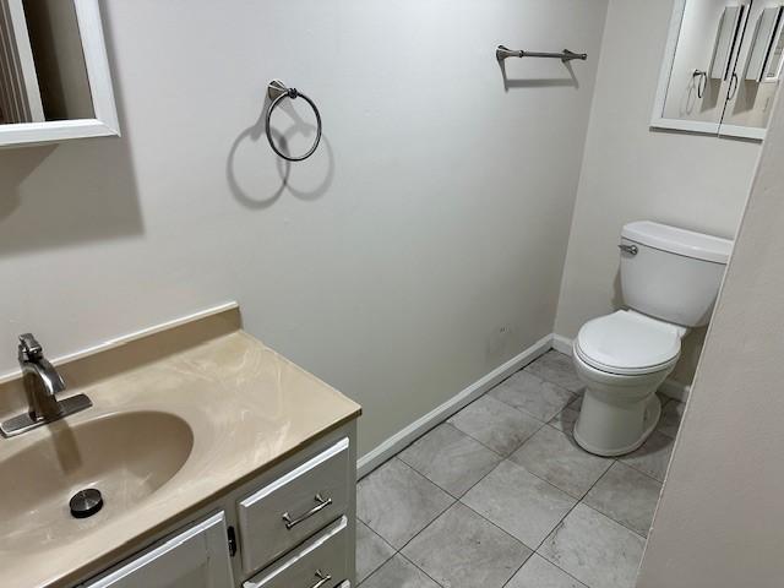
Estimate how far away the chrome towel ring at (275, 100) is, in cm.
134.9
